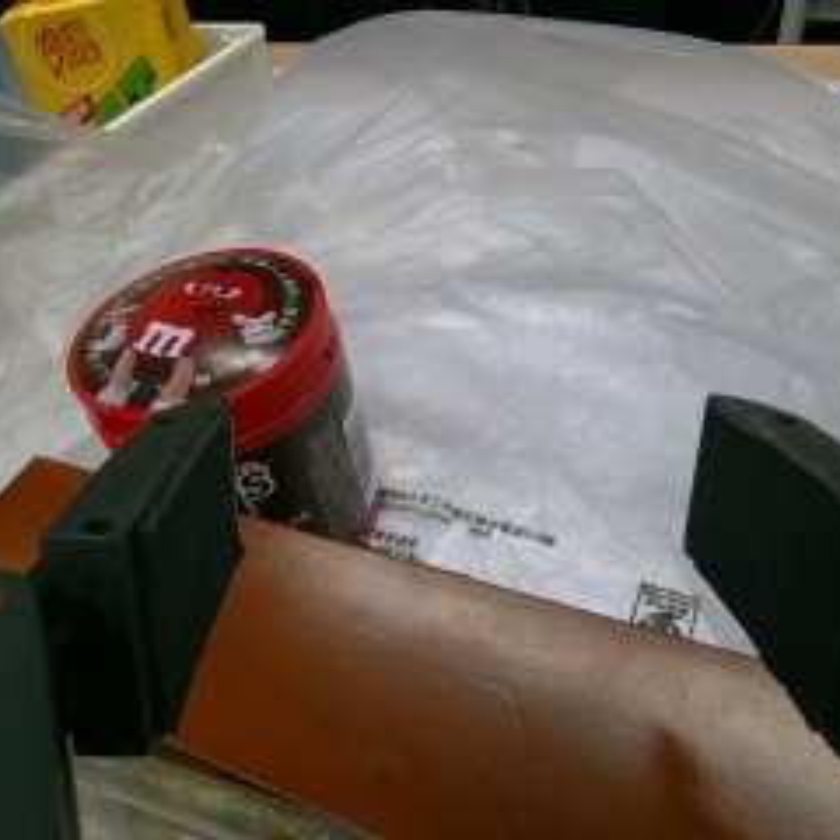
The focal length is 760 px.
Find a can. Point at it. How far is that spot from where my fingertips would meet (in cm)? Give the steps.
Where the fingertips would meet: at (457, 464), depth ≈ 11.2 cm
Can: at (215, 327), depth ≈ 17.6 cm
Ahead = object depth − fingertip depth = 17.6 − 11.2 = 6.4 cm
Right of the fingertips ≈ -5.1 cm
Down from the fingertips ≈ -2.8 cm
Distance = √(ahead² + right² + down²) = √(6.4² + (-5.1)² + (-2.8)²) = 8.6 cm
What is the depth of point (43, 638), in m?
0.061
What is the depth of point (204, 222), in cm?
23.9
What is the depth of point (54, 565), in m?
0.068
